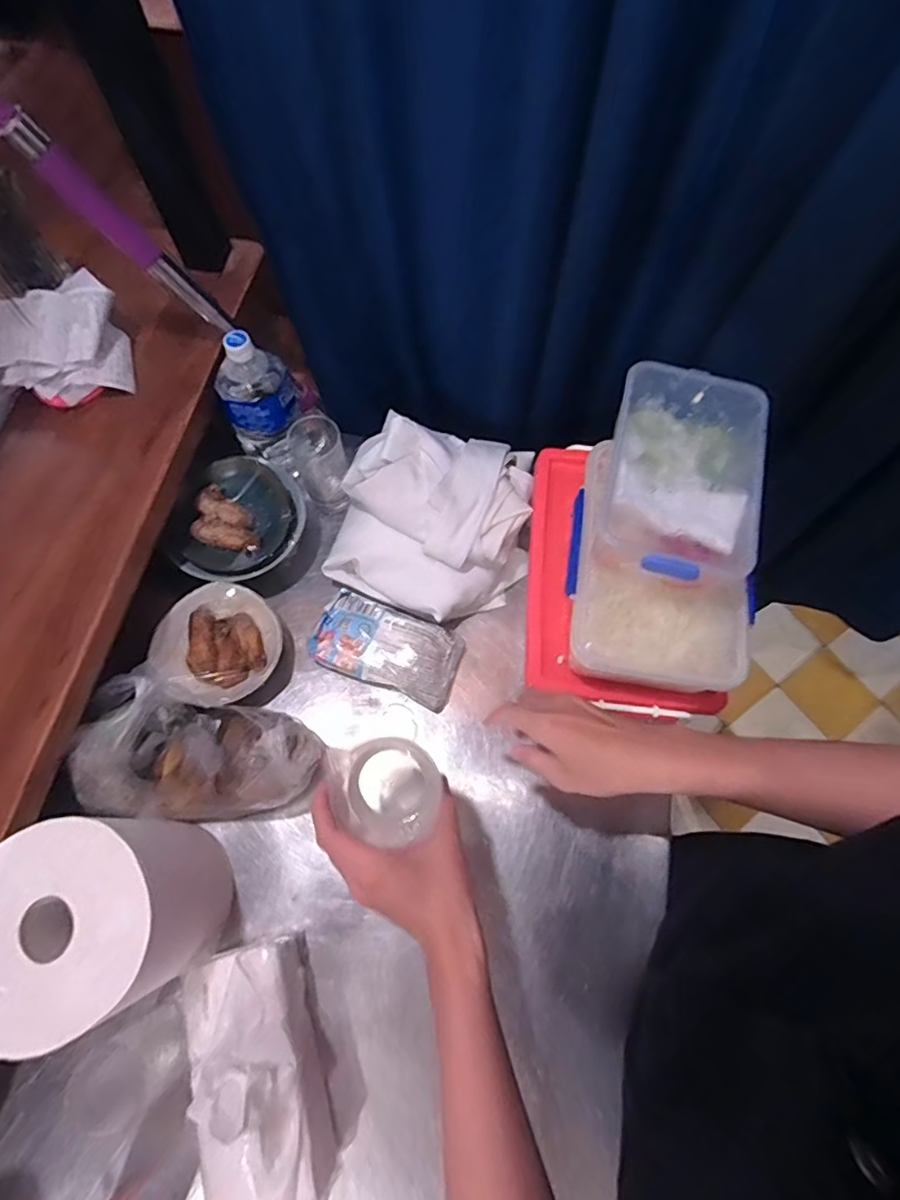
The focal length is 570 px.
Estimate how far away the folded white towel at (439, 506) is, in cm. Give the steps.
Endpoints: (344, 515), (527, 568)
Physical size ≈ 23.8 cm
Size in the image = √((527 − 344)² + (568 − 515)²) = 191 px
Depth = focal length × physical size ÷ size in the image = 570 × 23.8 ÷ 191 = 71.0 cm
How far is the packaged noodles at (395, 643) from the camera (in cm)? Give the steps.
Endpoints: (318, 622), (455, 677)
Physical size ≈ 18.5 cm
Size in the image = √((455 − 318)² + (677 − 622)²) = 148 px
Depth = focal length × physical size ÷ size in the image = 570 × 18.5 ÷ 148 = 71.2 cm
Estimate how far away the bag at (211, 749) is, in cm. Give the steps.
Endpoints: (79, 729), (301, 801)
Physical size ≈ 24.2 cm
Size in the image = √((301 − 79)² + (801 − 729)²) = 233 px
Depth = focal length × physical size ÷ size in the image = 570 × 24.2 ÷ 233 = 59.2 cm
